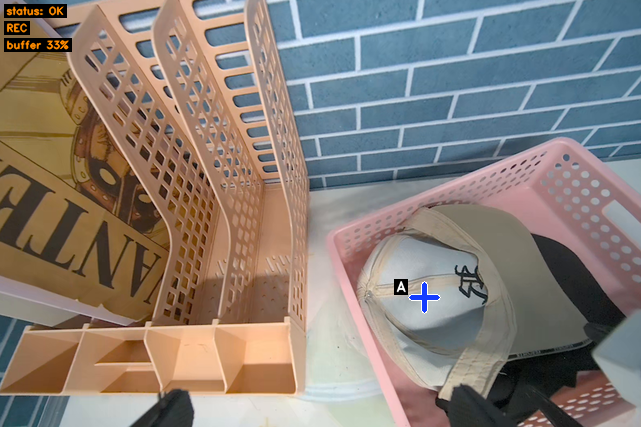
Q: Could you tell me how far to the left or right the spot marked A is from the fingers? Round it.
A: 5 inches right.
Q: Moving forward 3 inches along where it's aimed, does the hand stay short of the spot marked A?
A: Yep.
